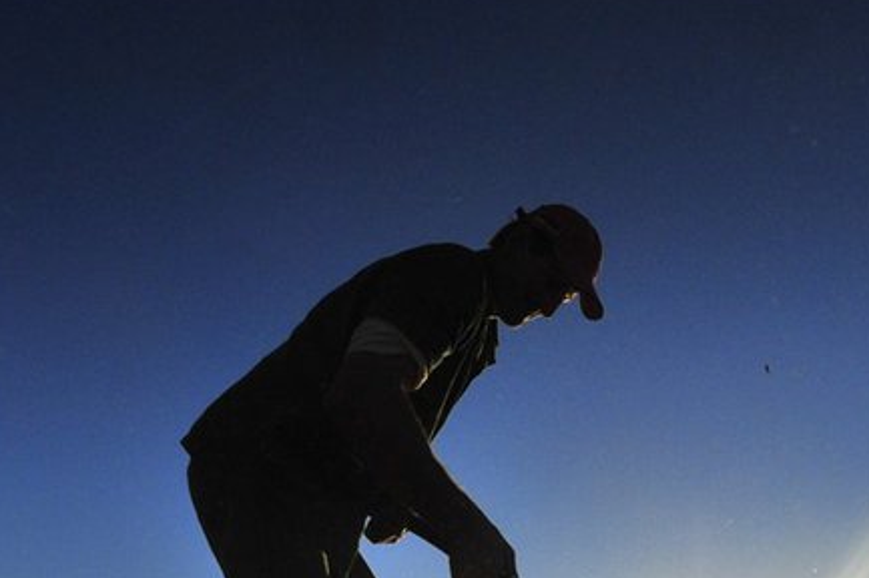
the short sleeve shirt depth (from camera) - 3.85 metres
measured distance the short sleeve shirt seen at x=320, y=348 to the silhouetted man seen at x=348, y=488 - 0.32 metres
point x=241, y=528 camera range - 3.77 metres
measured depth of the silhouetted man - 3.90 metres
